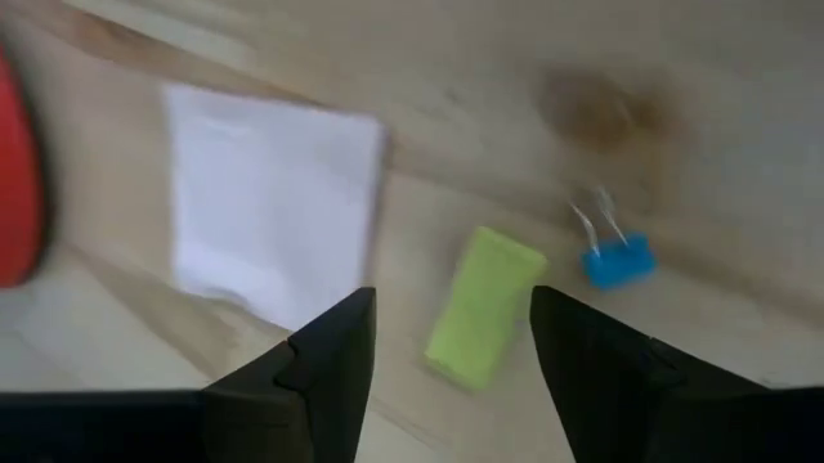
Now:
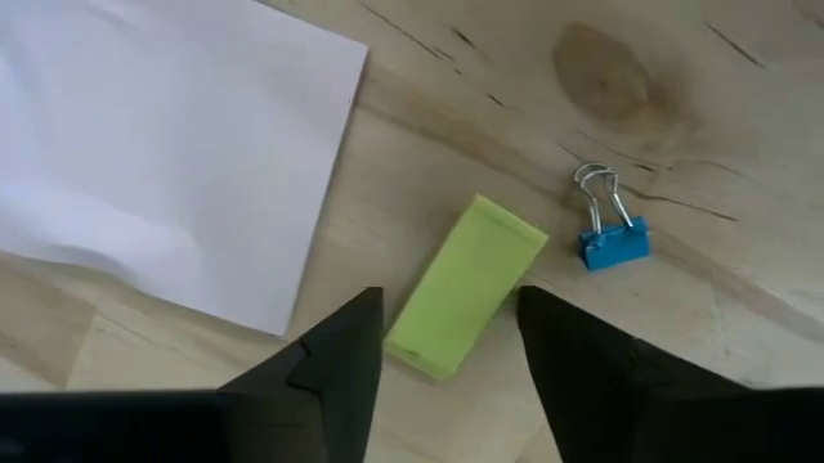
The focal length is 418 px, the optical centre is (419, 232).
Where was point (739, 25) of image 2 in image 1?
[708, 41]
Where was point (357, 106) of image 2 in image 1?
[388, 168]
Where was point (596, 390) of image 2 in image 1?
on the gripper
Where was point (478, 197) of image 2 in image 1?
[482, 229]
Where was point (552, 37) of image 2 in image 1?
[529, 88]
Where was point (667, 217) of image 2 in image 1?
[673, 231]
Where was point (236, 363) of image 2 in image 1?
hidden
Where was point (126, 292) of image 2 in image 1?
[253, 318]
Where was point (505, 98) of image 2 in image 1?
[497, 144]
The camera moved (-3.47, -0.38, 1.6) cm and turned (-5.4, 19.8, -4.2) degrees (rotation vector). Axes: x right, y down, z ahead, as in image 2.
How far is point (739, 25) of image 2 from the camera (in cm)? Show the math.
Match in image 1: (708, 41)
Lens distortion: small
Corrected for the turn = (708, 41) rotated by (5.4, -19.8, 4.2) degrees = (549, 41)
Disparity in x = 549 - 739 = -190 px
Pixels from centre = 549 - 419 = 130 px
Depth = (focal length · move right - pixels from centre · move ahead) / disparity = (418 · (-3.47) - 130 · 1.6) / (-190) = (-1450.46 - 208) / (-190) = -1658.46 / (-190) = 8.7 cm
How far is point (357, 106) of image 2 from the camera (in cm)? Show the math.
Match in image 1: (388, 168)
Lens distortion: small
Corrected for the turn = (388, 168) rotated by (5.4, -19.8, 4.2) degrees = (237, 111)
Disparity in x = 237 - 357 = -120 px
Pixels from centre = 237 - 419 = -182 px
Depth = (focal length · move right - pixels from centre · move ahead) / disparity = (418 · (-3.47) - (-182) · 1.6) / (-120) = (-1450.46 - (-291.2)) / (-120) = -1159.26 / (-120) = 9.7 cm
